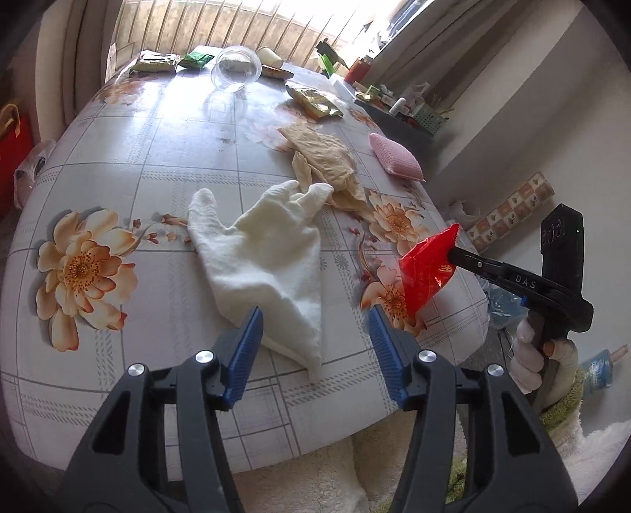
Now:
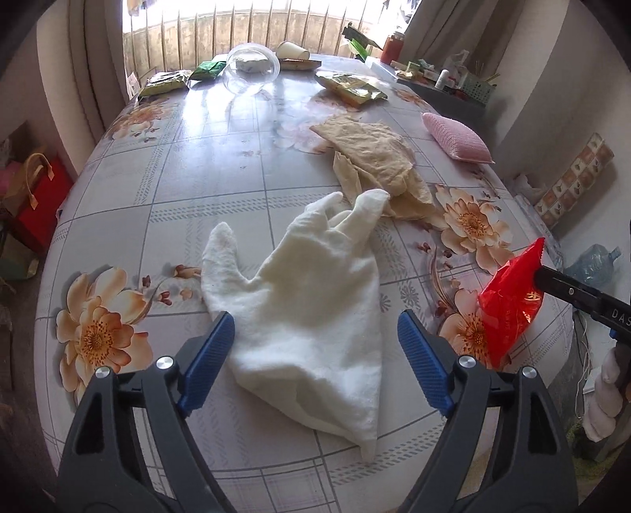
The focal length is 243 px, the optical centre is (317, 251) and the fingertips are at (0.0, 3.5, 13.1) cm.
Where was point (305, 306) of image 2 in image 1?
[268, 252]
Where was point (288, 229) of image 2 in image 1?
[263, 195]
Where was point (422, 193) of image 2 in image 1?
[358, 193]
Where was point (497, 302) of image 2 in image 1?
[413, 265]
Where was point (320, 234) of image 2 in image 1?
[284, 203]
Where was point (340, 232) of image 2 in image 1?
[298, 204]
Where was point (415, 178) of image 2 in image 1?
[354, 181]
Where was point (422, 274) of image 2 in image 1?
[352, 250]
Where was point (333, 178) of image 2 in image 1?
[291, 171]
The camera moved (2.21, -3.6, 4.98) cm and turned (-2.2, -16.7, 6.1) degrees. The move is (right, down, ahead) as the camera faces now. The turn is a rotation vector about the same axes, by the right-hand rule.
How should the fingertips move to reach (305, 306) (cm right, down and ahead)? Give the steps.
Match in image 1: (268, 252)
Lens distortion: small
Without the rotation = (268, 252) rotated by (2.2, 16.7, -6.1) degrees = (339, 244)
Shift in y = 244 - 306 = -62 px
Pixels from centre = 244 - 251 = -7 px
Depth = (focal length * move down - pixels from centre * move ahead) / shift = (243 * (-3.6) - (-7) * 4.98) / (-62) = (-874.8 - (-34.86)) / (-62) = -839.94 / (-62) = 13.5 cm
Right of the camera = (x - centre x) * depth / focal length = (305 - 317) * 13.5 / 243 = -0.7 cm
Down from the camera = (y - centre y) * depth / focal length = (306 - 251) * 13.5 / 243 = 3.1 cm
From the fingertips = (right, down, depth) - fingertips = (-0.7, 3.1, 13.5) - (0.0, 3.5, 13.1) = (-0.7, -0.4, 0.4) cm
Between the fingers? maybe
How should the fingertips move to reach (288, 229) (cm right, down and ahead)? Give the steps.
Match in image 1: (263, 195)
Lens distortion: too large to triangulate
Estimated depth: about 13.9 cm
Right of the camera = (x - centre x) * depth / focal length = (288 - 317) * 13.9 / 243 = -1.7 cm
Down from the camera = (y - centre y) * depth / focal length = (229 - 251) * 13.9 / 243 = -1.3 cm
From the fingertips = (right, down, depth) - fingertips = (-1.7, -1.3, 13.9) - (0.0, 3.5, 13.1) = (-1.7, -4.8, 0.8) cm
Between the fingers? no
